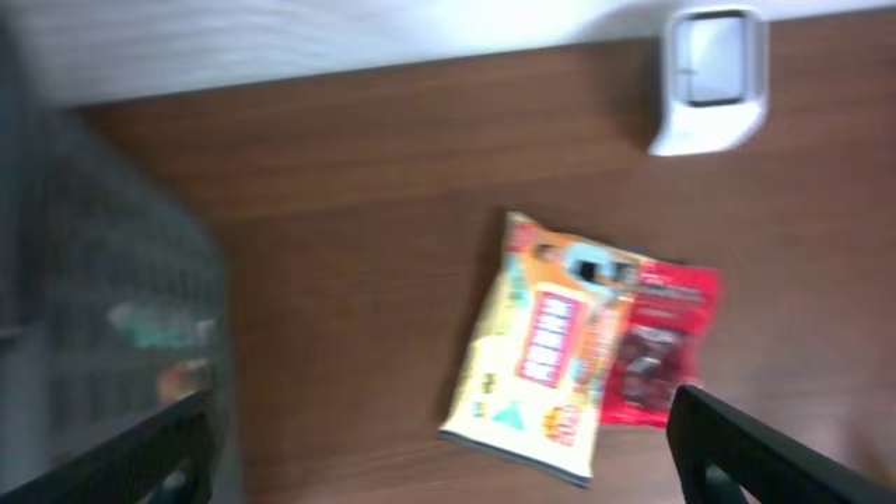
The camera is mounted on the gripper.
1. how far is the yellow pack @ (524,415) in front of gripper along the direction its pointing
Approximately 233 mm.
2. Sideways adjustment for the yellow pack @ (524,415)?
Approximately 68 mm right.
